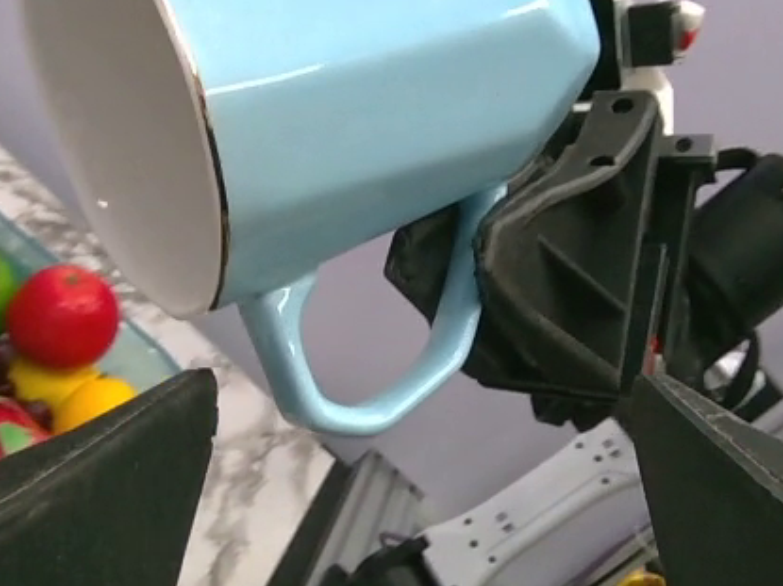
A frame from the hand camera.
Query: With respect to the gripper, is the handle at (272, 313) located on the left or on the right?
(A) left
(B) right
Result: A
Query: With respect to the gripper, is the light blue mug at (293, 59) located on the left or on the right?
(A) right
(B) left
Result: B
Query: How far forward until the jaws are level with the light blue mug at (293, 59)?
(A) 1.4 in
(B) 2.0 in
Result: A
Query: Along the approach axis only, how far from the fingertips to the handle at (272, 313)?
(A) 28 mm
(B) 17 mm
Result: B
